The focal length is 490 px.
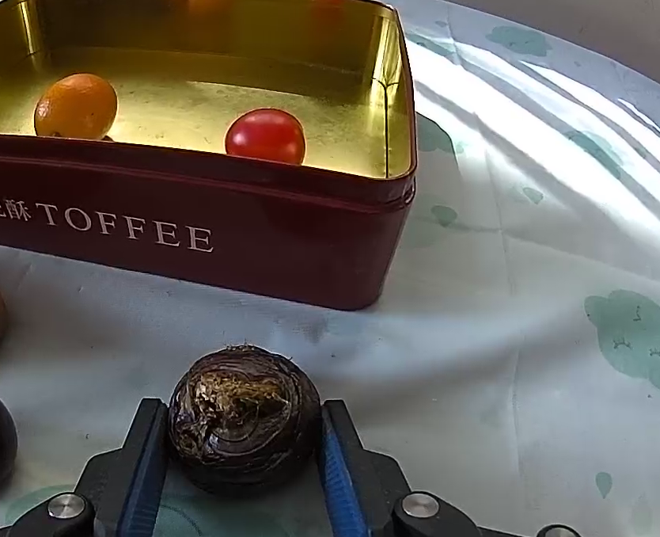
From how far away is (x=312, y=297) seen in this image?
15.4 centimetres

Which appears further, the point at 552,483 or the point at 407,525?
the point at 552,483

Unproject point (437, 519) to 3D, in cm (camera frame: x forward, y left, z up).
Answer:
(7.4, -2.0, -4.2)

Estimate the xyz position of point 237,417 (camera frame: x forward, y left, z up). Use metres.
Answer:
(0.103, 0.020, -0.033)

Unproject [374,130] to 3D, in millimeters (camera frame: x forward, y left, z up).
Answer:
(237, -24, 69)

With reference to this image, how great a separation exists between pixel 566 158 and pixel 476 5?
37.2 cm

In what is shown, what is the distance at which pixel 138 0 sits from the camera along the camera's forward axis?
0.806 feet

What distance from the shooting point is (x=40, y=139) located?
0.118 m

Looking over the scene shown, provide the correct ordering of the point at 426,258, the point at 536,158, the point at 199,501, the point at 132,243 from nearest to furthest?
1. the point at 199,501
2. the point at 132,243
3. the point at 426,258
4. the point at 536,158

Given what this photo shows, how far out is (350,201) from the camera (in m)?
0.128

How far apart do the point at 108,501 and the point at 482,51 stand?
0.393 meters

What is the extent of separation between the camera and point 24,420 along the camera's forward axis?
112 millimetres

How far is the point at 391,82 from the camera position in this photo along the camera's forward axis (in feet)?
0.797

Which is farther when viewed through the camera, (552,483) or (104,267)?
(104,267)

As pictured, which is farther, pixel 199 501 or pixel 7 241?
pixel 7 241

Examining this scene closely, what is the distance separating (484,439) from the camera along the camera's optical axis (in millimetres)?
134

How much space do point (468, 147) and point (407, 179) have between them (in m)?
0.131

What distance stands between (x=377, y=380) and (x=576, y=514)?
7.7 centimetres

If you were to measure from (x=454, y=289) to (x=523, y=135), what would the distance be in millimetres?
145

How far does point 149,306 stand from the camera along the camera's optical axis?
14.6 cm

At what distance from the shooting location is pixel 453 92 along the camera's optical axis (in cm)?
28.5

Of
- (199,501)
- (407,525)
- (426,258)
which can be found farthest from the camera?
(426,258)

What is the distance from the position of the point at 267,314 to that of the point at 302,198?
43 mm
